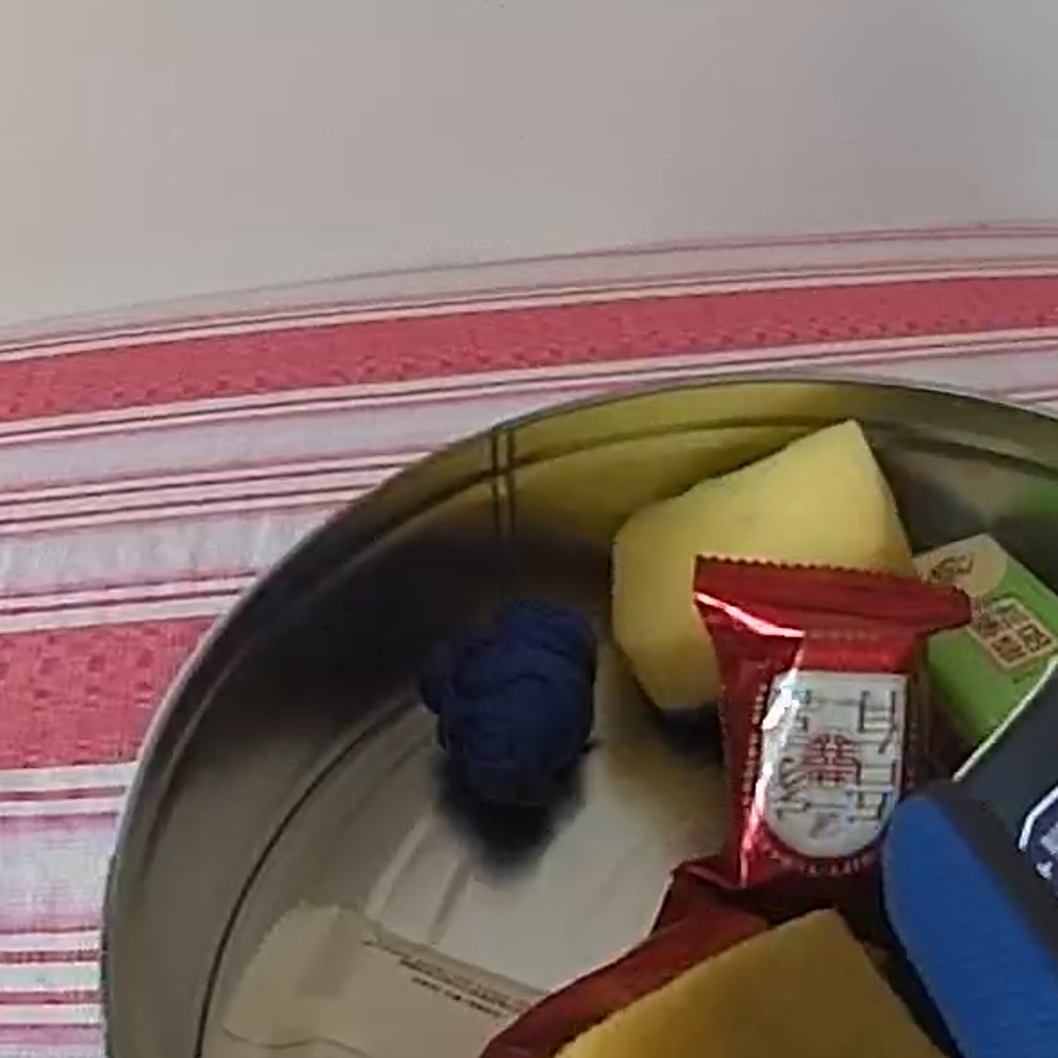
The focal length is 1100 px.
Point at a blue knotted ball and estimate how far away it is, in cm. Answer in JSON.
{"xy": [517, 724], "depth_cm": 21.7}
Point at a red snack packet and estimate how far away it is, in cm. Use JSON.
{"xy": [823, 742], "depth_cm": 18.9}
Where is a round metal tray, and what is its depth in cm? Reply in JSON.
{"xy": [175, 778], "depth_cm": 17.6}
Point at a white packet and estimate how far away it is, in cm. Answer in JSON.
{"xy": [373, 1030], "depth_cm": 16.8}
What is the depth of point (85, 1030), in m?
0.192
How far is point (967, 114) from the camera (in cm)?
47.2
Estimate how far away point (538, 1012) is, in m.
0.168
